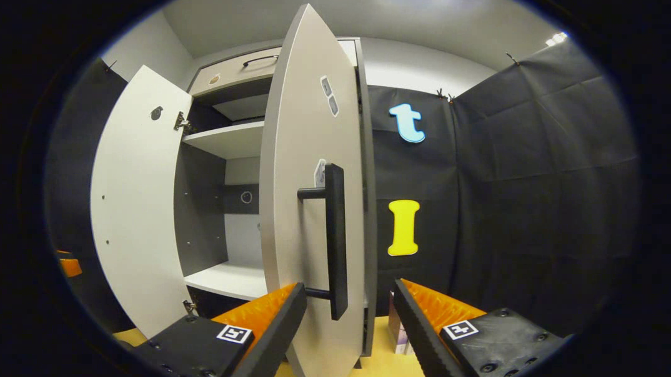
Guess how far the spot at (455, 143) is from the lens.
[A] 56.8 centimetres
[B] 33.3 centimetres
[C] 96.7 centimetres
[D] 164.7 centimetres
[C] 96.7 centimetres
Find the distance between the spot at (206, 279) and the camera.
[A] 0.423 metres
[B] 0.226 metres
[A] 0.423 metres
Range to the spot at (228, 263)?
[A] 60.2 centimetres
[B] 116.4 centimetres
[A] 60.2 centimetres
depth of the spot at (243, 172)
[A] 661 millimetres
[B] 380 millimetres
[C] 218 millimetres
[A] 661 millimetres
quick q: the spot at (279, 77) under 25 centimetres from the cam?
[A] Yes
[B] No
[A] Yes
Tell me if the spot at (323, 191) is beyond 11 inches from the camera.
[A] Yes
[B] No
[B] No
